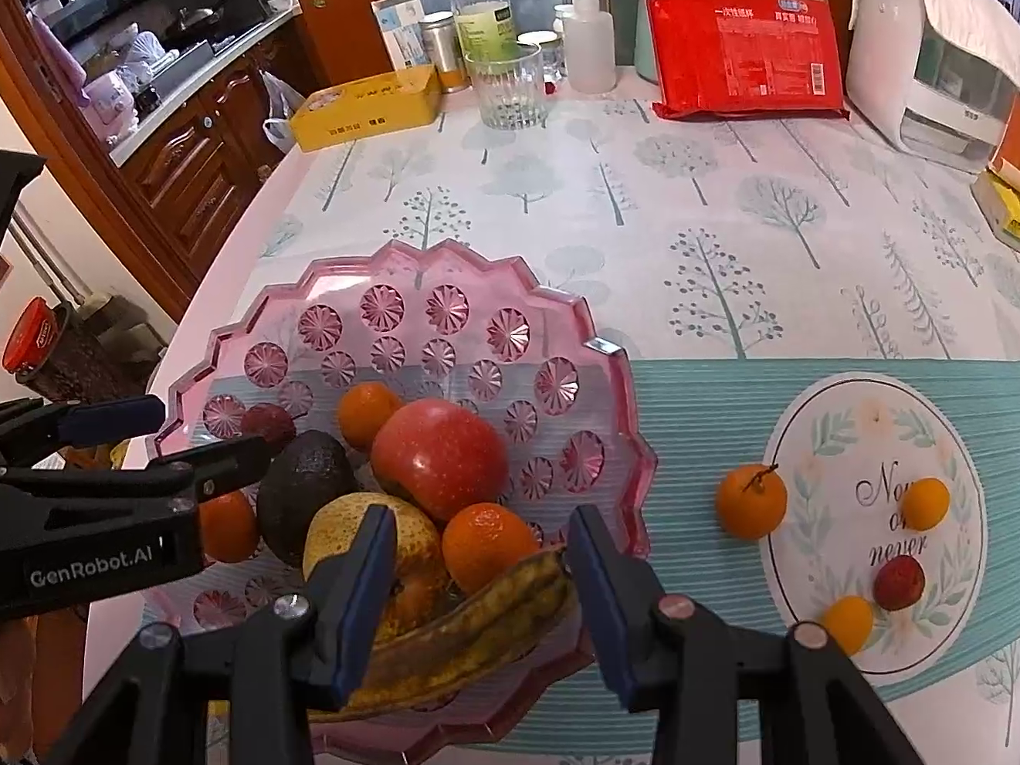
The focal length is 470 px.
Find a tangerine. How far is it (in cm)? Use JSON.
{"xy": [486, 539], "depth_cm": 18.2}
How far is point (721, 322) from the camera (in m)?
0.290
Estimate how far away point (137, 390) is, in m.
1.111
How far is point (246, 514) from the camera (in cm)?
21.6
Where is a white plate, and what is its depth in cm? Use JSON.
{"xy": [859, 434], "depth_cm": 22.9}
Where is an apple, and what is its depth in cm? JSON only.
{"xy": [438, 455], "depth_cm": 20.7}
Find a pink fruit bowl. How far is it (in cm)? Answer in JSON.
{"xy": [469, 330], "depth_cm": 27.2}
